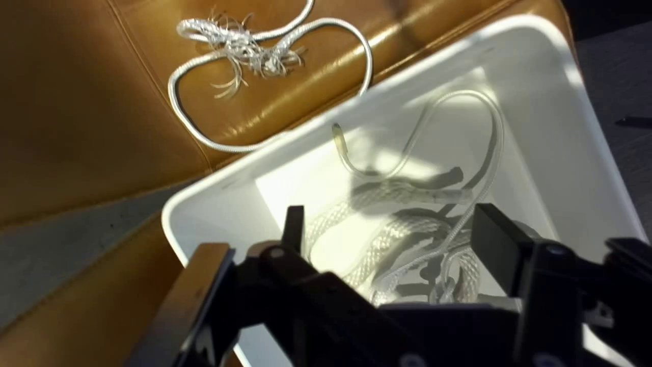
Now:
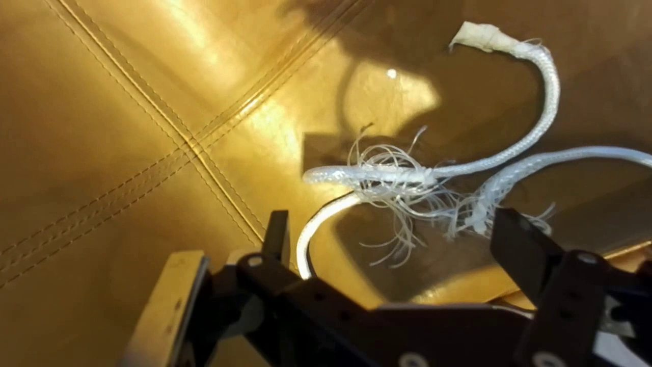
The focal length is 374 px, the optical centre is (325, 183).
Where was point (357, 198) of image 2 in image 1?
[210, 52]
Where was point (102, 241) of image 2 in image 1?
[44, 28]
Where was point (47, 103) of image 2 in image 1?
out of view
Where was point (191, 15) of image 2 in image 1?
out of view
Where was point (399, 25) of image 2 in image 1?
out of view
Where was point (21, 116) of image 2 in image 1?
out of view
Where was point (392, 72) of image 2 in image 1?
out of view
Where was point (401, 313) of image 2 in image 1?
on the gripper
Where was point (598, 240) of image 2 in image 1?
[336, 80]
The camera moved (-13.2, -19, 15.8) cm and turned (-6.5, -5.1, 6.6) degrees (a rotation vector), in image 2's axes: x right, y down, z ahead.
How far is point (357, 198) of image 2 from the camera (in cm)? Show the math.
Same point in image 1: (210, 52)
Lens distortion: small
Without the rotation = (210, 52) rotated by (6.5, 5.1, -6.6) degrees = (224, 19)
Shift in y = 19 - 198 = -179 px
Pixels from centre = 19 - 183 = -164 px
Depth = (focal length × move down - pixels from centre × move ahead) / shift = (374 × (-19) - (-164) × 15.8) / (-179) = (-7106 - (-2591.2)) / (-179) = -4514.8 / (-179) = 25.2 cm
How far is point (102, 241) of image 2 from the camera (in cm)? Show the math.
Same point in image 1: (44, 28)
Lens distortion: small
Without the rotation = (44, 28) rotated by (6.5, 5.1, -6.6) degrees = (63, 19)
Shift in y = 19 - 241 = -222 px
Pixels from centre = 19 - 183 = -164 px
Depth = (focal length × move down - pixels from centre × move ahead) / shift = (374 × (-19) - (-164) × 15.8) / (-222) = (-7106 - (-2591.2)) / (-222) = -4514.8 / (-222) = 20.3 cm
